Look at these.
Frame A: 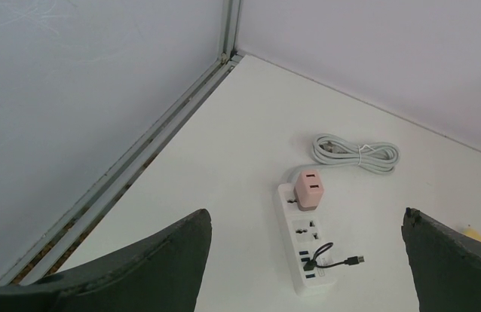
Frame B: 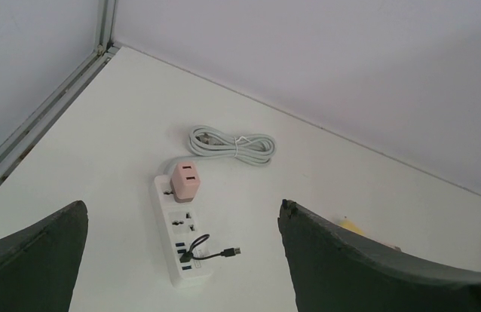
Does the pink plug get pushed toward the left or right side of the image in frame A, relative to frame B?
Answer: Right.
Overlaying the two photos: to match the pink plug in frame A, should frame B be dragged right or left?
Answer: Right.
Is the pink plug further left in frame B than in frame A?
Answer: Yes.
